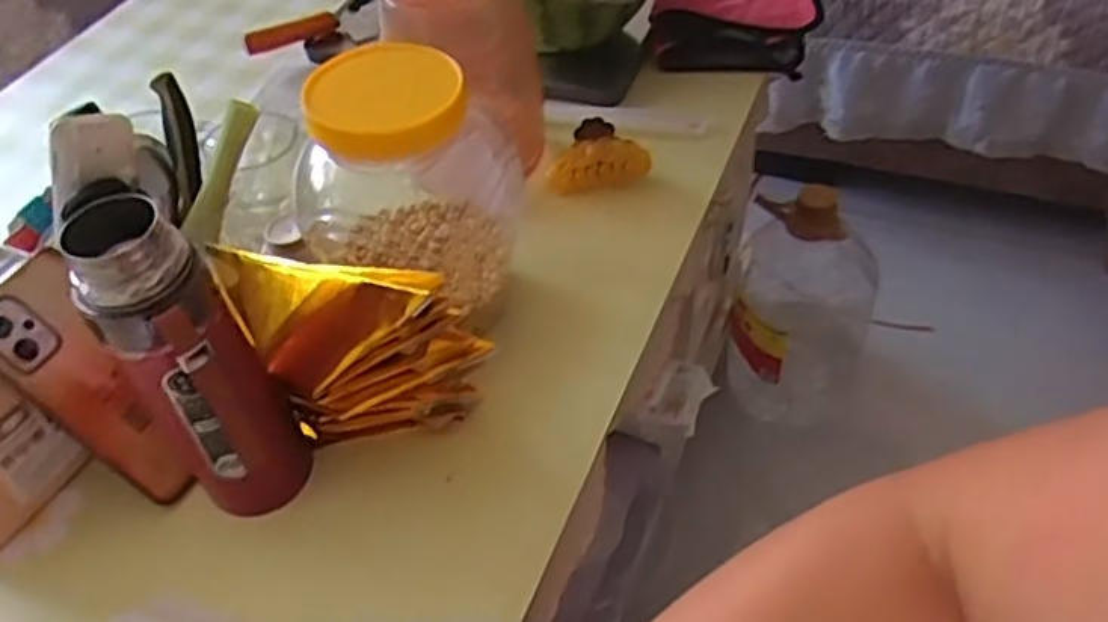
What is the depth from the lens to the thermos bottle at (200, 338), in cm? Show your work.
Opposite edges: (83, 206), (288, 504)
True span across the line of sight ≈ 20.0 cm
Span in pixels = √((288 - 83)² + (504 - 206)²) = 362 px
Focal length ≈ 860 px
Distance = focal length × true span / span in pixels = 860 × 20.0 / 362 = 47.5 cm
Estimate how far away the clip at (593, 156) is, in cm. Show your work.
Opposite edges: (552, 163), (652, 163)
True span across the line of sight ≈ 8.3 cm
Span in pixels = 652 - 552 = 100 px
Distance = focal length × true span / span in pixels = 860 × 8.3 / 100 = 71.4 cm
